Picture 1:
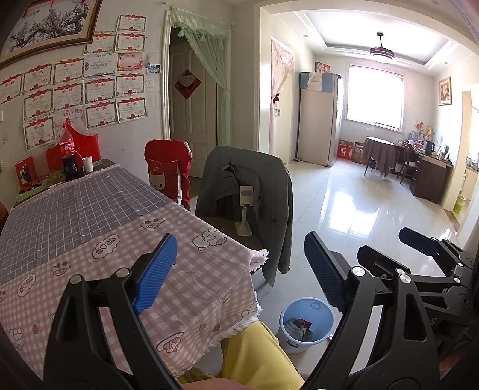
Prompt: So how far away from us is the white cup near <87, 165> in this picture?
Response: From where the picture was taken, the white cup near <87, 165> is about 0.84 m away.

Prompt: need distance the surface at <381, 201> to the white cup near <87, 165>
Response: The white cup near <87, 165> lies at a distance from the surface at <381, 201> of about 3.13 m.

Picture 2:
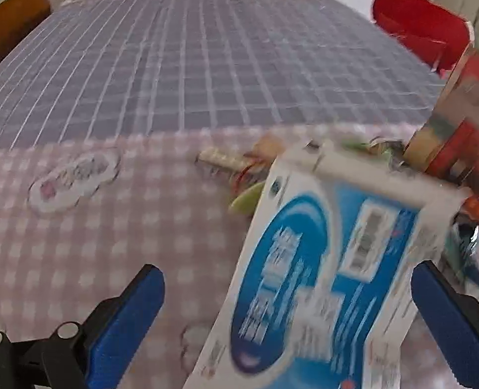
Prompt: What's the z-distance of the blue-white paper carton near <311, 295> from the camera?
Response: From the lens, the blue-white paper carton near <311, 295> is about 0.18 m away.

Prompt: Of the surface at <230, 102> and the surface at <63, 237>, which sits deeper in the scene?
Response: Measured from the camera, the farther of the surface at <230, 102> and the surface at <63, 237> is the surface at <230, 102>.

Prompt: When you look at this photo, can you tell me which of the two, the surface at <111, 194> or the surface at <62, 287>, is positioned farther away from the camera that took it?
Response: Of the surface at <111, 194> and the surface at <62, 287>, the more remote from the camera is the surface at <111, 194>.

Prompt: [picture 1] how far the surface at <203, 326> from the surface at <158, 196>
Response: The distance separating the surface at <203, 326> and the surface at <158, 196> is roughly 0.45 m.

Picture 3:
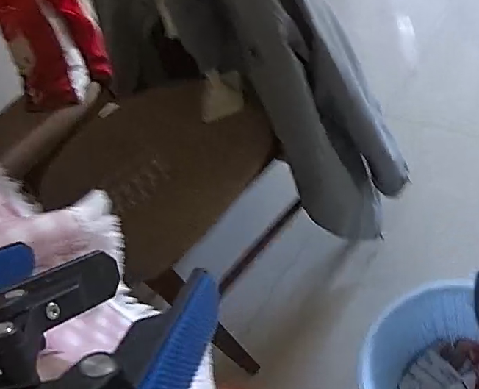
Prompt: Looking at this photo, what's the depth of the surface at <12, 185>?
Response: The surface at <12, 185> has a depth from the camera of 0.45 m.

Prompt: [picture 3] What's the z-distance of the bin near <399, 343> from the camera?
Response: The camera sees the bin near <399, 343> at a depth of 0.64 m.

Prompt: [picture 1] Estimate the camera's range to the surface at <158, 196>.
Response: The surface at <158, 196> appears at a camera distance of 0.60 m.

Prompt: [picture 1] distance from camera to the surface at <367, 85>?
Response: From where the picture was taken, the surface at <367, 85> is about 3.10 m away.

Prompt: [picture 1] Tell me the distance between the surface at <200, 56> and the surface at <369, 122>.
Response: The segment joining the surface at <200, 56> and the surface at <369, 122> has a length of 3.82 m.

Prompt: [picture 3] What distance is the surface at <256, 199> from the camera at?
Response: Looking through the camera, the surface at <256, 199> is about 1.15 m away.

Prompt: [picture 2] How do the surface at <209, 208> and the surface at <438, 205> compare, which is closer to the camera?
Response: Depth-wise, of the surface at <209, 208> and the surface at <438, 205>, the nearer is the surface at <438, 205>.

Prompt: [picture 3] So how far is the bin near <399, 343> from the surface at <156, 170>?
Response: From the bin near <399, 343> to the surface at <156, 170> it is 0.47 m.

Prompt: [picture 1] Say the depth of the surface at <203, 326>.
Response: The distance from the camera to the surface at <203, 326> is 0.26 m.

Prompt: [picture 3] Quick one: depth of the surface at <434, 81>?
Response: The depth of the surface at <434, 81> is 1.15 m.

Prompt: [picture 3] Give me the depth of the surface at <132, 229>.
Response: Seen from the camera, the surface at <132, 229> lies at a depth of 0.66 m.

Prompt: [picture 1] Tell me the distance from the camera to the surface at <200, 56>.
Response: The surface at <200, 56> sits 1.59 m from the camera.

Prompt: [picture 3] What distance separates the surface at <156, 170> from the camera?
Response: Measured from the camera, the surface at <156, 170> is 0.73 m away.

